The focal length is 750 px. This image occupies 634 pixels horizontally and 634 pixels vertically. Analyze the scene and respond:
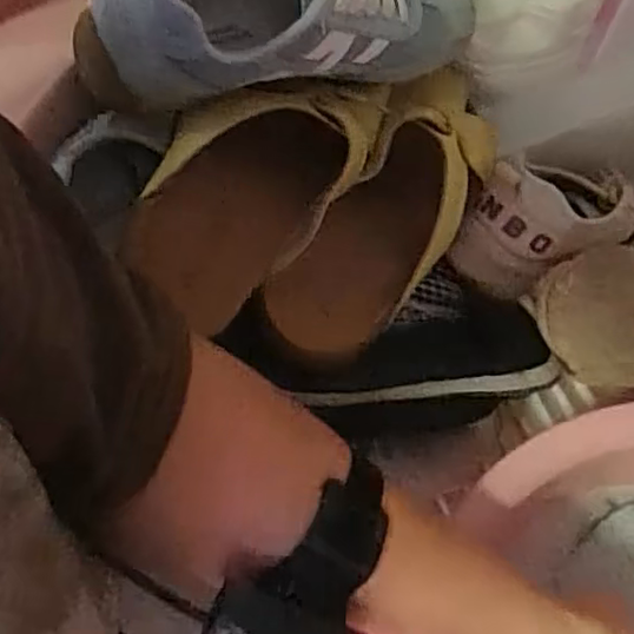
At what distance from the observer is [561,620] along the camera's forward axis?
398 millimetres

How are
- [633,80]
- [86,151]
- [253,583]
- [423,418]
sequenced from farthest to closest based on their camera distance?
[633,80] → [423,418] → [86,151] → [253,583]

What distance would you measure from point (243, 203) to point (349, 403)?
140 millimetres

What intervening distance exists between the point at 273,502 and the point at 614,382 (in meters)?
0.278

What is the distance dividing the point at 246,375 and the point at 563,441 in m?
0.200

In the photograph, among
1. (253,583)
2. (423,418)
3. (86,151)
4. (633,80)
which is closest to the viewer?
(253,583)

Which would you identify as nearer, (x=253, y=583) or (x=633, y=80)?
(x=253, y=583)

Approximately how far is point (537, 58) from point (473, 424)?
0.864 feet

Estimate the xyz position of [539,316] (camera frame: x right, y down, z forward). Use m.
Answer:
(0.154, -0.004, 0.523)

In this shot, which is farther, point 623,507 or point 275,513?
point 623,507

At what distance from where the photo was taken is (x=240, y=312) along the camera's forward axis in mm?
409

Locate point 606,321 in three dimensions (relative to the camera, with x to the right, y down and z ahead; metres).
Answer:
(0.198, -0.001, 0.517)

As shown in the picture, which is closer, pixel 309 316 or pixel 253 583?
pixel 253 583

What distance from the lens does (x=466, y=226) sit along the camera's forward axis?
516mm

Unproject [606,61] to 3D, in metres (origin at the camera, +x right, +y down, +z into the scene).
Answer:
(0.234, -0.207, 0.577)

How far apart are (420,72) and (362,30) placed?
0.267 feet

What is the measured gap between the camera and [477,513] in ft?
1.469

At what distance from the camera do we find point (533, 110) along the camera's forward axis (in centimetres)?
58.2

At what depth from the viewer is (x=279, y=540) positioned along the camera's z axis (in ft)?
1.204

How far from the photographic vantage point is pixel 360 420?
17.61 inches

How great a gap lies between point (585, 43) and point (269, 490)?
0.399 m

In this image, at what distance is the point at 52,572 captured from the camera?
0.800ft

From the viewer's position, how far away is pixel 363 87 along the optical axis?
45.2cm
